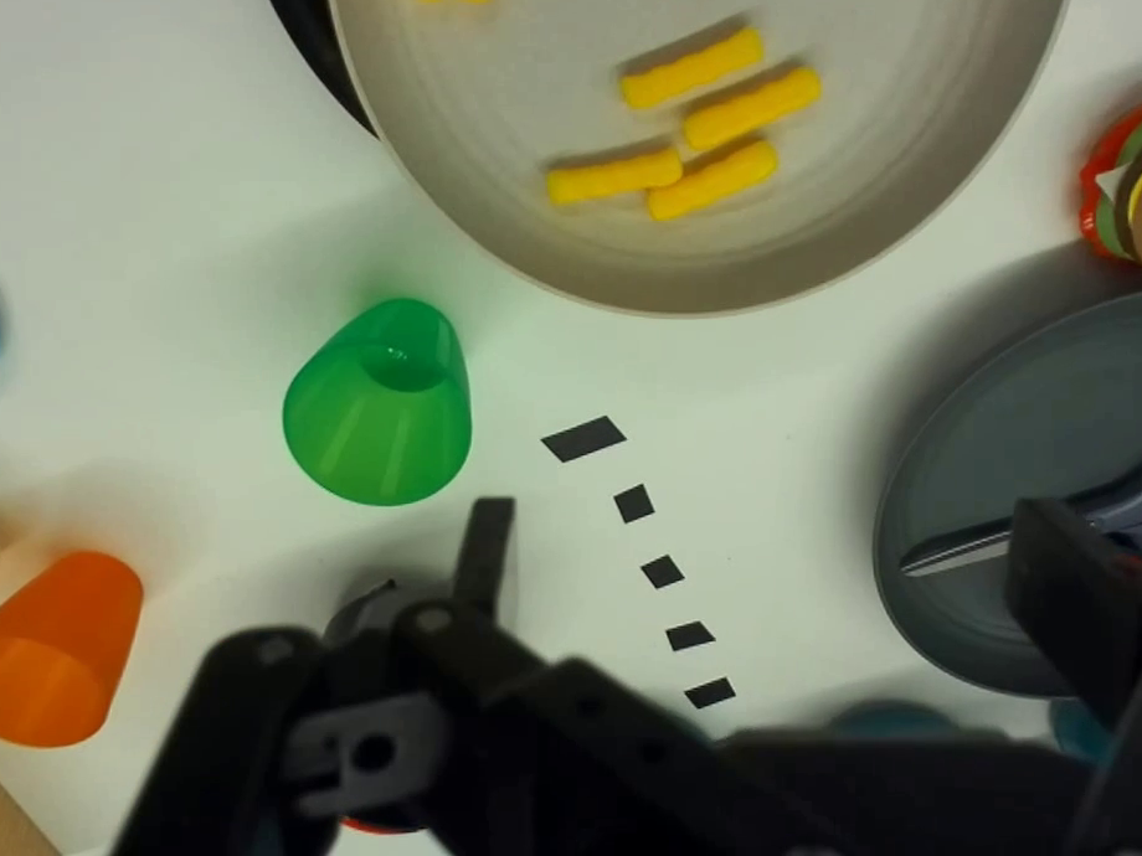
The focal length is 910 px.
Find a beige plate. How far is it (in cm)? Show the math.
Location: (526, 112)
Edges: (382, 139), (998, 139)
Size in the image = 998 - 382 = 616 px
Real size ~ 22.7 cm
Distance from the camera = focal length * real size / size in the image = 910 * 22.7 / 616 = 33.5 cm
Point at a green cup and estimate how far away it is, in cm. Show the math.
Location: (379, 422)
Edges: (316, 483), (458, 341)
Size in the image = sqrt((458 - 316)**2 + (483 - 341)**2) = 201 px
Real size ~ 8.9 cm
Distance from the camera = focal length * real size / size in the image = 910 * 8.9 / 201 = 40.3 cm
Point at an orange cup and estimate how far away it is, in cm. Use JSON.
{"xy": [44, 651], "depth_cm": 43.4}
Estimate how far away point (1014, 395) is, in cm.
45.5
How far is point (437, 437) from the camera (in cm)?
39.2
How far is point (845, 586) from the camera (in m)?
0.524
